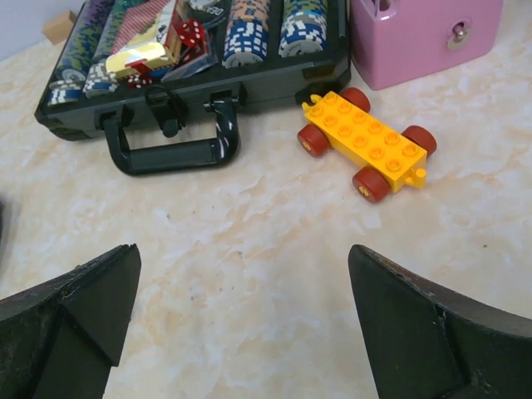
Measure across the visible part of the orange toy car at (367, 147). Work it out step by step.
Actual span ~ 11.3 cm
Endpoints: (303, 109), (425, 181)
Apparent span = sqrt((425 - 303)**2 + (181 - 109)**2) = 142 px
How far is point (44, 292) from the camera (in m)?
0.093
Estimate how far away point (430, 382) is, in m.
0.083
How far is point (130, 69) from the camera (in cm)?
33.5
